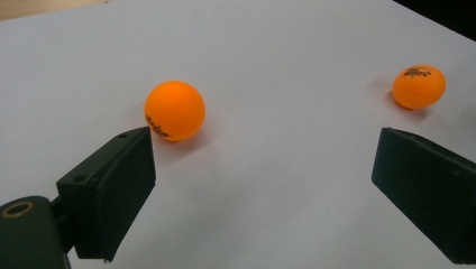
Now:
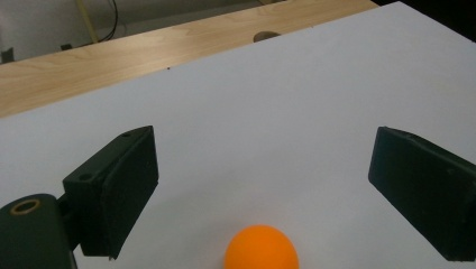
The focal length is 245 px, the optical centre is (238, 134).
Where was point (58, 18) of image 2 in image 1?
out of view
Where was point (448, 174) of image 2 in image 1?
on the gripper
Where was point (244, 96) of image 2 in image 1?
[176, 23]
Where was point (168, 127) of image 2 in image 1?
[105, 42]
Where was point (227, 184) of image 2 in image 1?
[157, 78]
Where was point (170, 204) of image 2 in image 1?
[105, 91]
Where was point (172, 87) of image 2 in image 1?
[109, 15]
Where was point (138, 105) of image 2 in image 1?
[76, 27]
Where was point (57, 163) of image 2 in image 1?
out of view
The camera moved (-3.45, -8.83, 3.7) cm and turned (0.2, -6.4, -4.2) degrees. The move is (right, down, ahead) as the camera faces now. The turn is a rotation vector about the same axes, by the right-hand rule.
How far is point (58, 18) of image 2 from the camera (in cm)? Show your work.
In image 1: out of view, so can't triangulate
Depth ≈ 144.3 cm
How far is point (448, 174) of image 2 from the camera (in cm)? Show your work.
In image 1: it moves with the camera, so can't triangulate
Depth ≈ 6.9 cm
